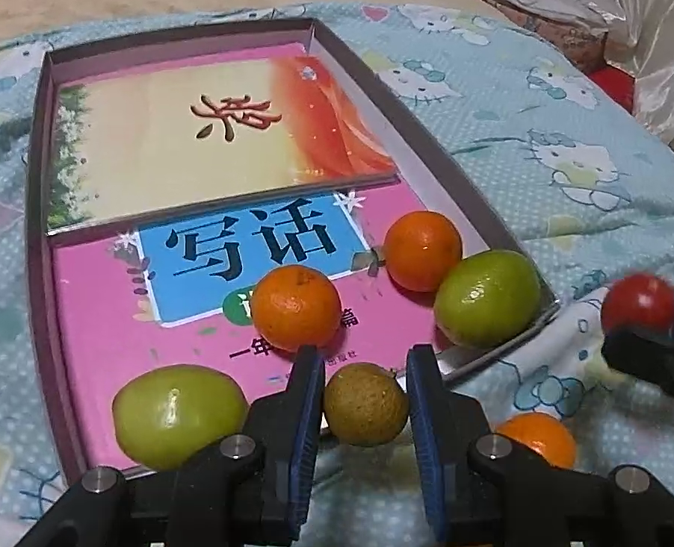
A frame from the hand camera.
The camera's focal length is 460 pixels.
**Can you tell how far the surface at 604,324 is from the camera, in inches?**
5.6

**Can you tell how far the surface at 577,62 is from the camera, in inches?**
46.6

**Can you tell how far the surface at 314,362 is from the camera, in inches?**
4.5

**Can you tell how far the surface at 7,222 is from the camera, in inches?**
8.1

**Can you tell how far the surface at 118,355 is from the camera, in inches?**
7.2

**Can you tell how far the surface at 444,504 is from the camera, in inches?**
2.8

